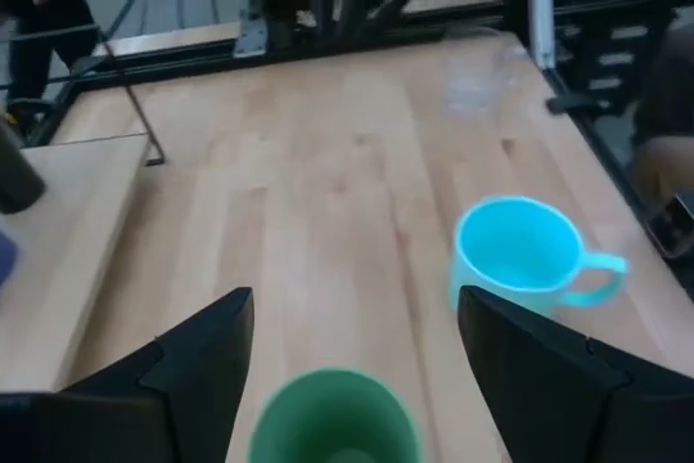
Q1. After mirroring the image left-to-right, on which side of the gripper, right or left, would the cyan mug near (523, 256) sit?
A) right
B) left
A1. B

Q2. Say someone nudges the cyan mug straight toward the middle of the picture. Would it slide right or left?
A) left
B) right
A2. A

Q3. To slide the handle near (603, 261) to the horizontal centre of the photo, which way should it move, left or right?
A) right
B) left
A3. B

